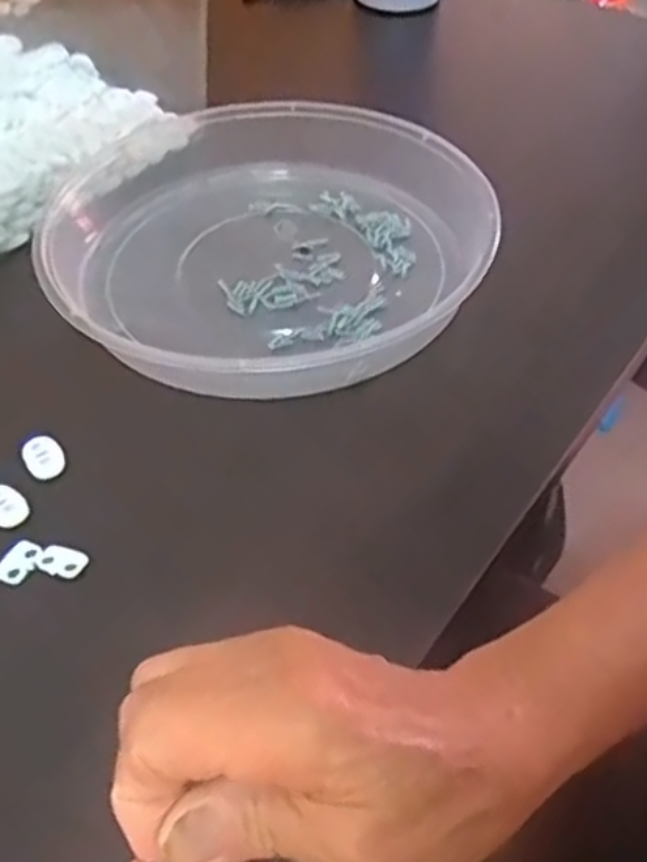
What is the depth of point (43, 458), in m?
0.379
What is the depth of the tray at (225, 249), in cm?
46.9
